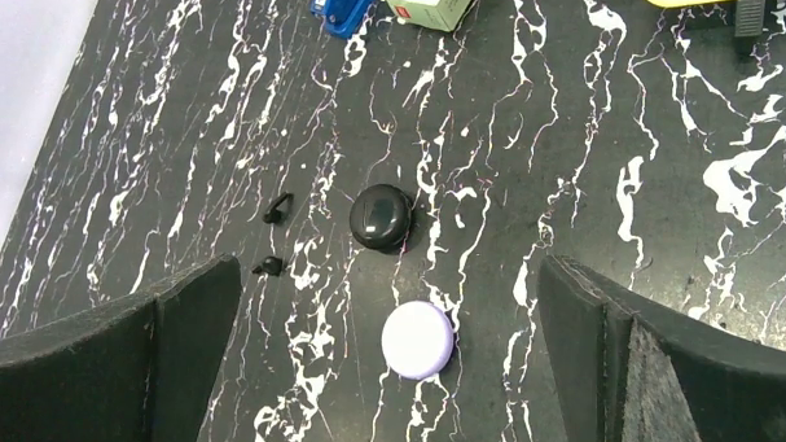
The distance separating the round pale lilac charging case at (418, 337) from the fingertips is one hundred eighty-five millimetres.
